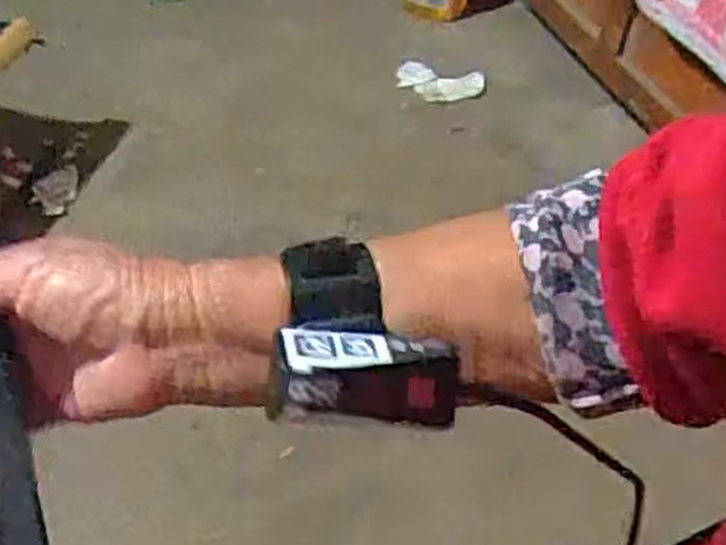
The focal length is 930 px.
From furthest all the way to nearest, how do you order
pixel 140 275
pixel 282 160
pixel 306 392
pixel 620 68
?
pixel 282 160
pixel 620 68
pixel 140 275
pixel 306 392

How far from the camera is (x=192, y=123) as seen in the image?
132.3 cm

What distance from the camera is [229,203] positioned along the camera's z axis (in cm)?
136.8

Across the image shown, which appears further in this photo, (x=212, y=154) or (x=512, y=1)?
(x=512, y=1)

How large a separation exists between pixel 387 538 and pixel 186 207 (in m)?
0.630

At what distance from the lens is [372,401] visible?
0.339 m

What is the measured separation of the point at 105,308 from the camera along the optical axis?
367 millimetres

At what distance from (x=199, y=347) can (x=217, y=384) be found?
0.018 meters

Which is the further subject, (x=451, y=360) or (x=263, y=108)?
(x=263, y=108)

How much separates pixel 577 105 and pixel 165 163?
0.621 m

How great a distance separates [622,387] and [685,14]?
83.1cm

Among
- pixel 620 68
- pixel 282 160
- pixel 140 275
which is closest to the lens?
pixel 140 275

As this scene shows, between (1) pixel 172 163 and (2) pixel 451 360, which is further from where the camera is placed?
(1) pixel 172 163

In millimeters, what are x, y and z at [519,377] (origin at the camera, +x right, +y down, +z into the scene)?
(63, 42, 386)

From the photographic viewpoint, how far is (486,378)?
0.389m

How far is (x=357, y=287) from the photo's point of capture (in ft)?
1.237

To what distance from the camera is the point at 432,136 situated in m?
1.404

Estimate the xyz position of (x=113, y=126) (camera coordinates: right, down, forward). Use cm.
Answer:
(-35.4, -20.8, 129.7)

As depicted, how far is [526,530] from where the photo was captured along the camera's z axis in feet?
2.949

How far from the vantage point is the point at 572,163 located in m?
1.435

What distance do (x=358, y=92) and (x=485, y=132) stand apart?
20.1cm

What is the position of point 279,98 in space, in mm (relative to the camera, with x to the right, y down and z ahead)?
(-124, -259, 1363)

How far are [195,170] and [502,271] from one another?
3.276ft
